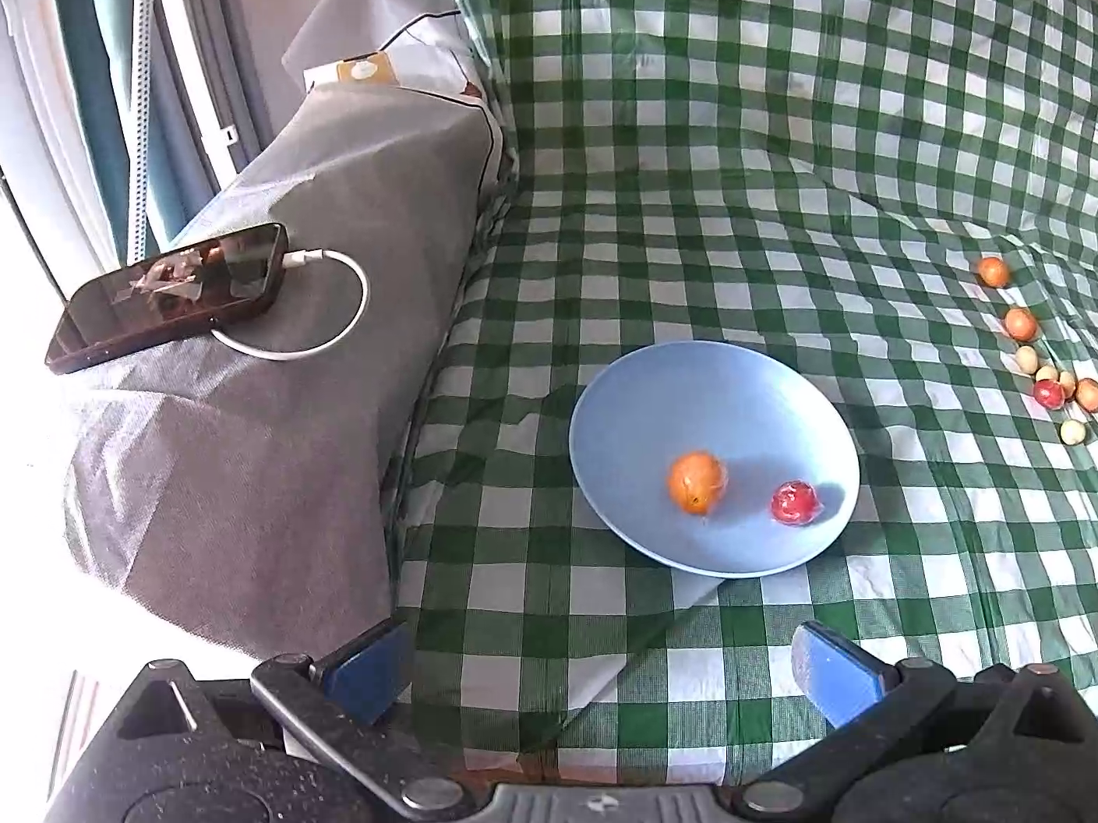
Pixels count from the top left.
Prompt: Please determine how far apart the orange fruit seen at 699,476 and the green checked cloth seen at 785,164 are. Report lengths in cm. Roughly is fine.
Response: About 46 centimeters apart.

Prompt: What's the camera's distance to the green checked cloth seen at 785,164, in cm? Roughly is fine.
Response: I'd estimate 58 centimeters.

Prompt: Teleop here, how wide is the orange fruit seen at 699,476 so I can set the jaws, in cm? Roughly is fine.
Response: Roughly 4 centimeters.

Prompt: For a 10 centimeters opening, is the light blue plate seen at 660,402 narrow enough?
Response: No.

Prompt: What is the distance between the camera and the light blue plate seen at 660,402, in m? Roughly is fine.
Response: The light blue plate seen at 660,402 sits about 0.42 meters away.

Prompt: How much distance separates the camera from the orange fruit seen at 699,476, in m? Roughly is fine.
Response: It's roughly 0.35 meters from the lens.

